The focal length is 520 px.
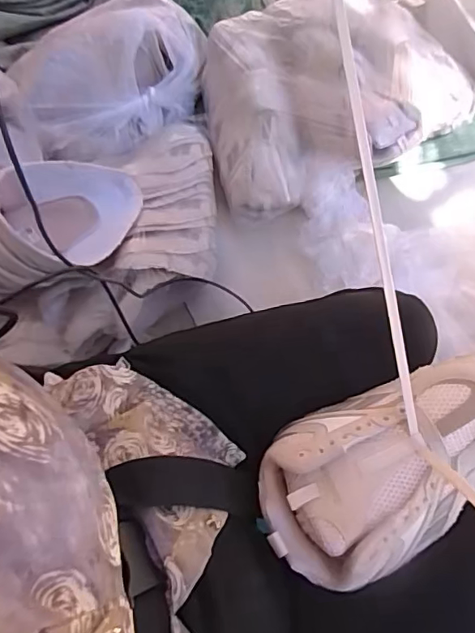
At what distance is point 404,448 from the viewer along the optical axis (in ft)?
1.265

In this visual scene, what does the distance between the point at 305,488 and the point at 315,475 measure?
0.013 meters

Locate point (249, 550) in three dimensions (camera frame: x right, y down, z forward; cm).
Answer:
(1.1, 16.0, 36.8)

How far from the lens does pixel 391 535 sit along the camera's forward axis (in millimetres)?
366

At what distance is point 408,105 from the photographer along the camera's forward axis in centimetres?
82.0

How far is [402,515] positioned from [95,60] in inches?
31.60

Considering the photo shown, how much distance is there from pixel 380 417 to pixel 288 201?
0.563m

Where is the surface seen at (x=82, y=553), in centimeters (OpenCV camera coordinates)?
(-6.1, 9.5, 22.0)

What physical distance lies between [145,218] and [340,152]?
346mm

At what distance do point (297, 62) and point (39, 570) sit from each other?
2.837ft

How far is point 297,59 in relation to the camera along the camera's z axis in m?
0.871

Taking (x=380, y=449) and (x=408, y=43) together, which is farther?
(x=408, y=43)

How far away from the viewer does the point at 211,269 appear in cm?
85.9

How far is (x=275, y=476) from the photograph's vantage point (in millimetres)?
414

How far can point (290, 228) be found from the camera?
0.928 m

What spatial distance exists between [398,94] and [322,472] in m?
0.706

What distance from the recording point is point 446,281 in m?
0.865

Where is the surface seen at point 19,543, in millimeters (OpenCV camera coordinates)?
(-77, 80, 197)

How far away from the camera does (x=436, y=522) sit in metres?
0.402
